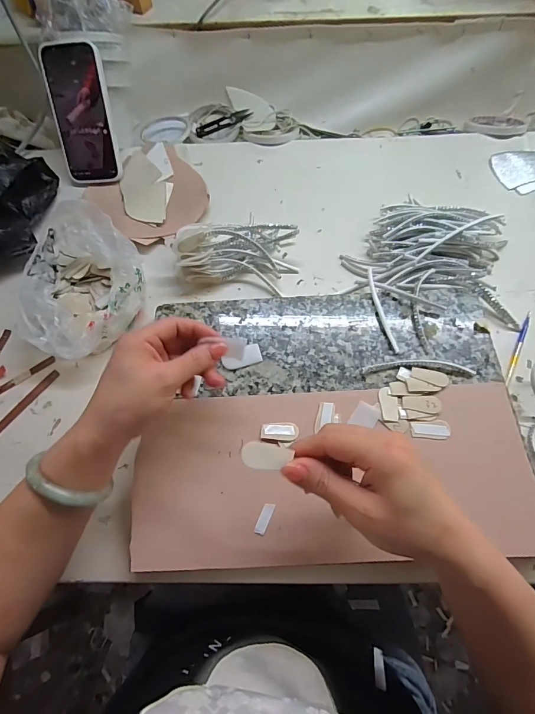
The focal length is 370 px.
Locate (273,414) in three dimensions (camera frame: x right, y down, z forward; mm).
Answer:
(6, 58, 374)

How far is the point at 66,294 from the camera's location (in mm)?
465

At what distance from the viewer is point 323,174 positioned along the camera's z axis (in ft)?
1.80

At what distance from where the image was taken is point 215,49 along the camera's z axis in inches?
23.11

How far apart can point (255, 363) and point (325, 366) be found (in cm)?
7.6

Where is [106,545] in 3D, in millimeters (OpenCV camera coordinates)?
(-159, 186, 361)

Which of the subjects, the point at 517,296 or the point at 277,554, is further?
the point at 517,296

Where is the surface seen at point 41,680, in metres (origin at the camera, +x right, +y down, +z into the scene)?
(-0.543, 0.778, 0.878)

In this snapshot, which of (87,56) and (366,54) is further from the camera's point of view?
(366,54)

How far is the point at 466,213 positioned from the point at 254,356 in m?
0.33

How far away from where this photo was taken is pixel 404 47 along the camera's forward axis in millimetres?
565

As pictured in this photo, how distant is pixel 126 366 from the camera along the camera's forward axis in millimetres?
290

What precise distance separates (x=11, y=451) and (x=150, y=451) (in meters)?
0.17

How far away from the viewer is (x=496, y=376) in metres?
0.38

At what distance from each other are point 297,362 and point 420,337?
14.0cm

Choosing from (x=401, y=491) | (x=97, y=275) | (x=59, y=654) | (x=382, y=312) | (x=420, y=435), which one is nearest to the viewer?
(x=401, y=491)

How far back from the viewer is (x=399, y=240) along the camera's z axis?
465mm

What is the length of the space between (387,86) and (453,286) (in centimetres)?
38.5

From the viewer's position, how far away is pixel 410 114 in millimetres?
615

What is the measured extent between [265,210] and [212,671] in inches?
20.52

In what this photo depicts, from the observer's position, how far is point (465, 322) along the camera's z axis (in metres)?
0.41

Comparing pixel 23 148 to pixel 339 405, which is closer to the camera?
pixel 339 405

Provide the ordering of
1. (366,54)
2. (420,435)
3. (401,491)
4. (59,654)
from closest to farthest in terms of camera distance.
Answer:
(401,491) < (420,435) < (366,54) < (59,654)
